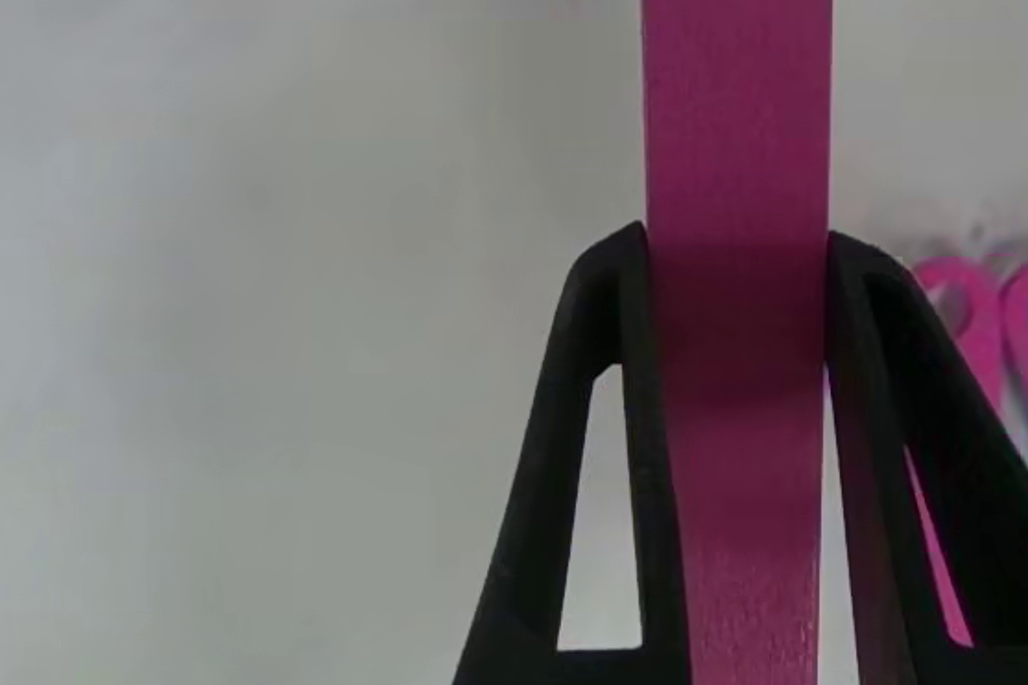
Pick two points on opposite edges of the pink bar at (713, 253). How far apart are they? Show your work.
Real size ≈ 1.8 cm
Edge pixels: (648, 253), (825, 253)
Size in pixels = 825 − 648 = 177 px
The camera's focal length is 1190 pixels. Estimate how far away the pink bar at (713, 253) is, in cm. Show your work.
Depth = focal length × real size ÷ size in pixels = 1190 × 1.8 ÷ 177 = 12.1 cm
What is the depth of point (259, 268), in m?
0.201
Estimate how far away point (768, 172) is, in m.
0.118
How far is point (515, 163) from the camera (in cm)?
20.5
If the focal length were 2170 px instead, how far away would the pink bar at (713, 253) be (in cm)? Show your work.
Depth = focal length × real size ÷ size in pixels = 2170 × 1.8 ÷ 177 = 22.1 cm
